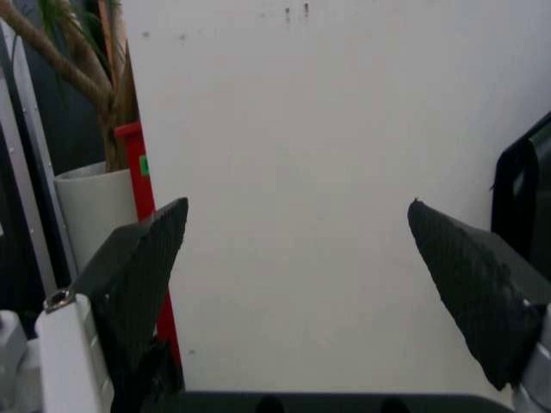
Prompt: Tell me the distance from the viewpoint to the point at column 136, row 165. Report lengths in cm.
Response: 70.1 cm.

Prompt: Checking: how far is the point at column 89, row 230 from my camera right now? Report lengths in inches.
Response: 32.6 in.

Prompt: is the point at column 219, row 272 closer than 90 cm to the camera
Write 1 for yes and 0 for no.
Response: 1

